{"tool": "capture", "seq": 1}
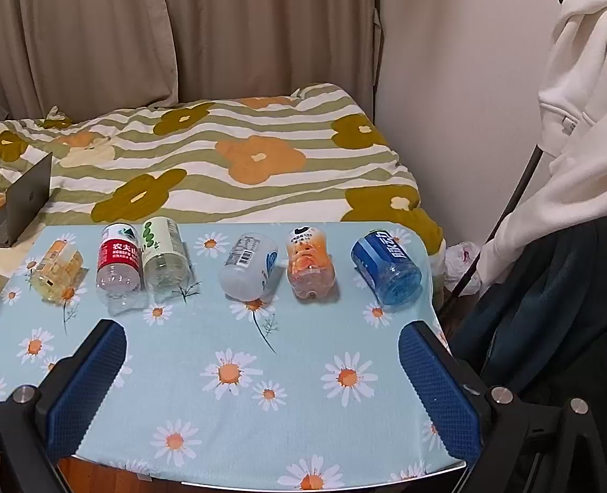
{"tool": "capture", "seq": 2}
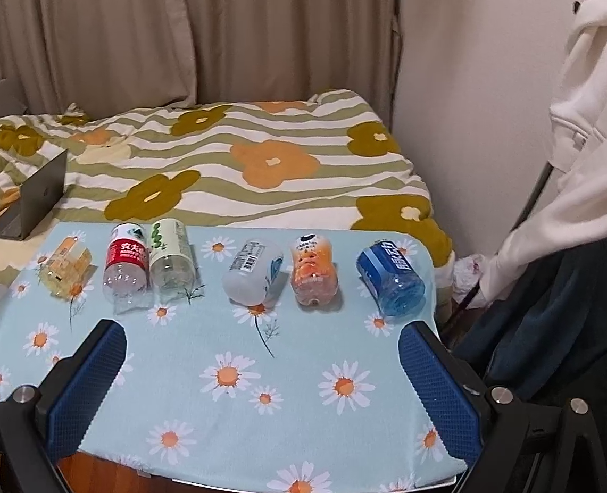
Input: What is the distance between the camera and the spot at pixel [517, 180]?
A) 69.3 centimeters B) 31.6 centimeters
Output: A)
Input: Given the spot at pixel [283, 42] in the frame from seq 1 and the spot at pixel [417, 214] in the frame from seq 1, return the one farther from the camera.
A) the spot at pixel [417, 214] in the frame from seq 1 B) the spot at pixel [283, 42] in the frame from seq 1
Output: B)
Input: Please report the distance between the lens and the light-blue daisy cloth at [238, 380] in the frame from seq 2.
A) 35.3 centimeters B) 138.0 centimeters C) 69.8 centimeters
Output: A)
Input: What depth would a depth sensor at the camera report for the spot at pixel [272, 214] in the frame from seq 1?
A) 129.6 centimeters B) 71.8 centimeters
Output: B)
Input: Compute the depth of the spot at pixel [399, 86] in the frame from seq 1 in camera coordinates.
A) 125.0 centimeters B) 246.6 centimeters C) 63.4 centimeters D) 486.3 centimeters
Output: A)
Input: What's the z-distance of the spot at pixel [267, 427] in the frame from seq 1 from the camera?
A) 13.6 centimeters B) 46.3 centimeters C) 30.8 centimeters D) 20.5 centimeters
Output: C)
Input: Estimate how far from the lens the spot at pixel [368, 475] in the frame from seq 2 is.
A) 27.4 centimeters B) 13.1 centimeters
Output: A)
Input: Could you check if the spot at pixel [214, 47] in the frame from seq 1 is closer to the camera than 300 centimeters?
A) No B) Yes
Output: B)
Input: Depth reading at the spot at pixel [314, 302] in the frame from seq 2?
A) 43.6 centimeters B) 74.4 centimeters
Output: A)
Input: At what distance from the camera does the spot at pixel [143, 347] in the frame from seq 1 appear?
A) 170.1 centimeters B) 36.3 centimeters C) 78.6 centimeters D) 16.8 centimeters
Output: B)
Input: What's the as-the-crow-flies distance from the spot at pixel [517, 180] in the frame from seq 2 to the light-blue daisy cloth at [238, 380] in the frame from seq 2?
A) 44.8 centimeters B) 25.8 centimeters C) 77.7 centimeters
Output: C)
